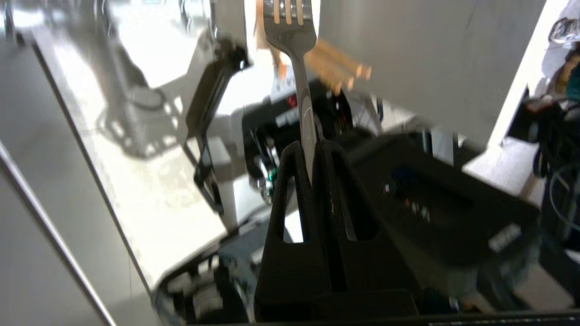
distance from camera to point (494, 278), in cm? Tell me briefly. Close to 30 cm.
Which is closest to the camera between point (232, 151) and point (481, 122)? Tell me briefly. It looks like point (481, 122) is nearer.
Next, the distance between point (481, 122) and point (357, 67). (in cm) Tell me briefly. Looks like 12 cm.
